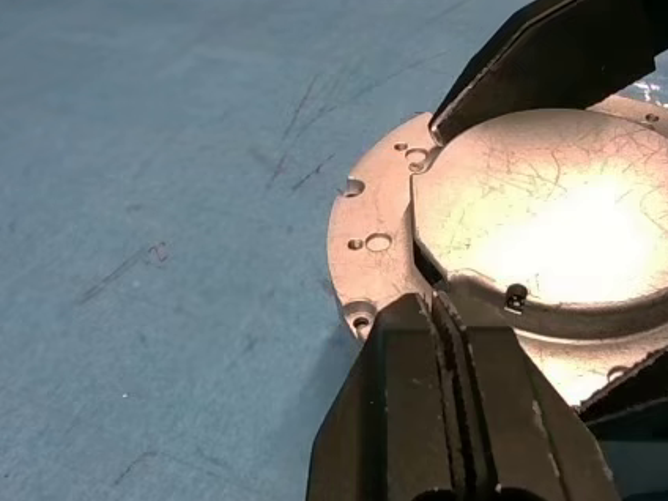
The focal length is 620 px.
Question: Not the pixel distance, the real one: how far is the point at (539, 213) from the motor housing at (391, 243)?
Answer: 2.9 centimeters.

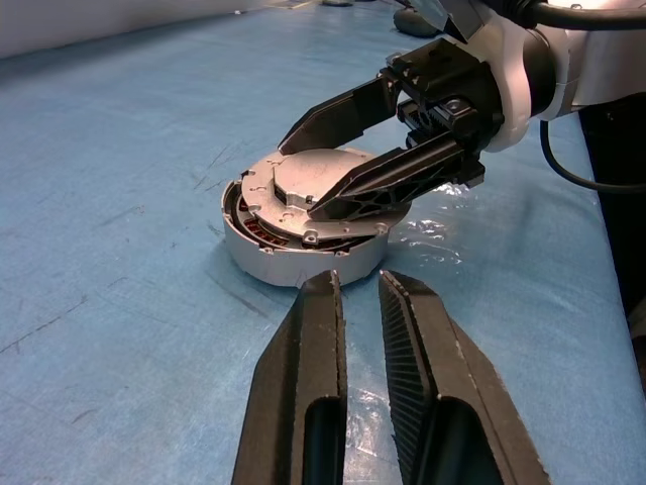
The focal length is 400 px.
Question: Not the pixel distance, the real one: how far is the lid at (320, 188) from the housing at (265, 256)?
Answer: 4.5 centimeters.

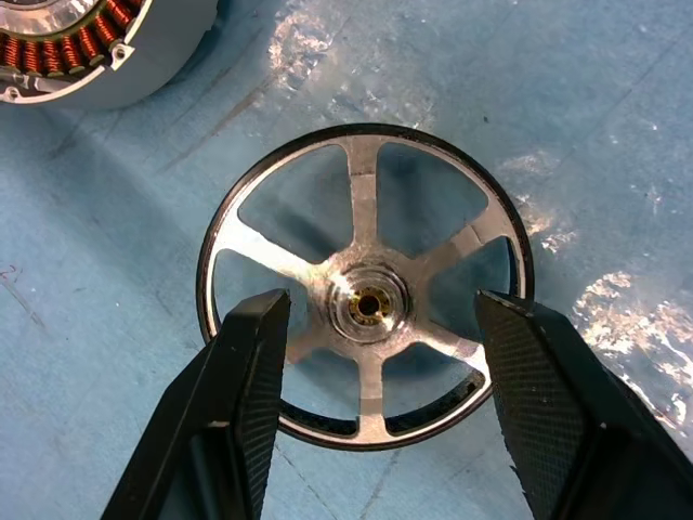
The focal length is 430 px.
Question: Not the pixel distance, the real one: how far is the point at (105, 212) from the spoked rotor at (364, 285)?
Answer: 9.7 centimeters.

